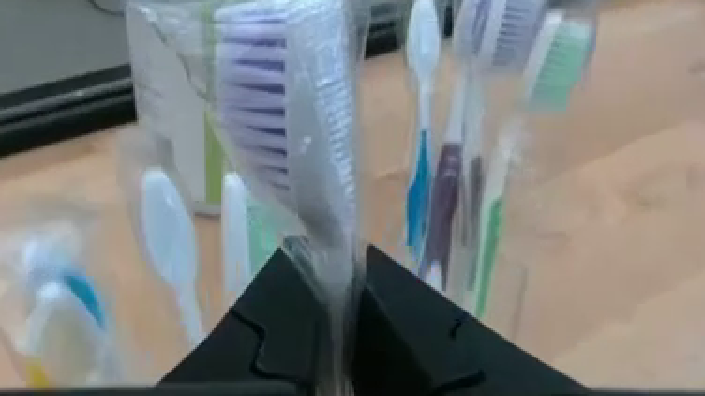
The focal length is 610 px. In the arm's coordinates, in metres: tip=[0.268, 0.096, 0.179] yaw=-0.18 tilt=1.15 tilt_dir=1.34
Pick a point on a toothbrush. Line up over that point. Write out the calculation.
Toothbrush: at (422, 45)
Where the gripper would land: below the image
Error right in the image ≈ 0.054 m
Error up in the image ≈ 0.136 m
Image right, in the arm's axes = (cos(yaw), sin(yaw)) = (cos(-0.18), sin(-0.18)) = (0.984, -0.179)
Image up, in the arm's axes = (-sin(yaw), cos(yaw)) = (0.179, 0.984)
Move = error right × image right + error up × image up = 0.054 × (0.984, -0.179) + 0.136 × (0.179, 0.984) = (0.077, 0.124) m
Target = tip + move = (0.268, 0.096) + (0.077, 0.124) = (0.345, 0.220) m
Distance to move = √(0.077² + 0.124²) = 0.146 m
Lined up to begin with (within 0.02 m)? 0.146 ≥ 0.02, so no
